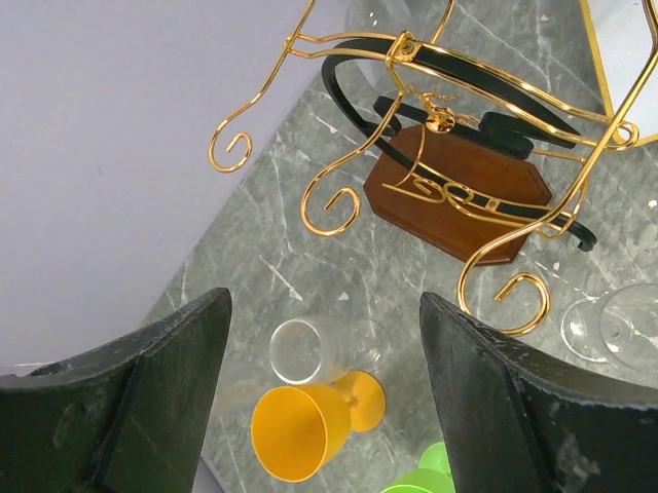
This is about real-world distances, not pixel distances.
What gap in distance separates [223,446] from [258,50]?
0.57 m

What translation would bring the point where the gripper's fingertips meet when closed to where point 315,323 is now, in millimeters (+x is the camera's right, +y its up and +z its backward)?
(-13, -50, -225)

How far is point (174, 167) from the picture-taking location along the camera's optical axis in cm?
57.0

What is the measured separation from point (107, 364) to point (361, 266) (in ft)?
1.56

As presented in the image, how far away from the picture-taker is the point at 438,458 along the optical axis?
45.8cm

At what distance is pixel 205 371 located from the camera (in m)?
0.12

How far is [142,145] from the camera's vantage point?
20.34 inches

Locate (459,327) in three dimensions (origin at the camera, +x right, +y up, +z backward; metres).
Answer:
(0.035, -0.021, -0.106)

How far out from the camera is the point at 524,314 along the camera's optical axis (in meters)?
0.45

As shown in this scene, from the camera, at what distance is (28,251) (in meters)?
0.49

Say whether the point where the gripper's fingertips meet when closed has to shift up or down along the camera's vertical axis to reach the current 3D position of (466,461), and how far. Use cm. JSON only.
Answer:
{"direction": "down", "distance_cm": 3.4}

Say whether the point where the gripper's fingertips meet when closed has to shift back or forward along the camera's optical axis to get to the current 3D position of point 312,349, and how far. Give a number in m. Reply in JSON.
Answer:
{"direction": "forward", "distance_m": 0.240}

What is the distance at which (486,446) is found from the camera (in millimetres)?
86

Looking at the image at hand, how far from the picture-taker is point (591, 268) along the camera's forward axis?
43.0 centimetres

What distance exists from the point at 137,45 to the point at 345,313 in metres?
0.41

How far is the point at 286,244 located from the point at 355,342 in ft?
0.59

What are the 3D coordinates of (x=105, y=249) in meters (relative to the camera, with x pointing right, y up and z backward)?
(-0.317, 0.000, -0.569)

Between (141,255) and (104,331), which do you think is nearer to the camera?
(141,255)

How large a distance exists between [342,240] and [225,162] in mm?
228

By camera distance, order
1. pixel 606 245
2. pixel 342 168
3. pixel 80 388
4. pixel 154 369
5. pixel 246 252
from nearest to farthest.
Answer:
pixel 80 388 → pixel 154 369 → pixel 606 245 → pixel 342 168 → pixel 246 252

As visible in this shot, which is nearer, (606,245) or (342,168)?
(606,245)

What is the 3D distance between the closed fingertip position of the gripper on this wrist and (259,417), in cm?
29.2

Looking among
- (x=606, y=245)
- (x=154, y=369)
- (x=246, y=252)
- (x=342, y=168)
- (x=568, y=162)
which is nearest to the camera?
(x=154, y=369)

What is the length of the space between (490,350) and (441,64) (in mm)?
203

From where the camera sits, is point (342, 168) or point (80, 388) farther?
point (342, 168)

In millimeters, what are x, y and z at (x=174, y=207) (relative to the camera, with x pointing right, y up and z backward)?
(-234, 63, -612)

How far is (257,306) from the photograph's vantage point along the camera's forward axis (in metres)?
0.61
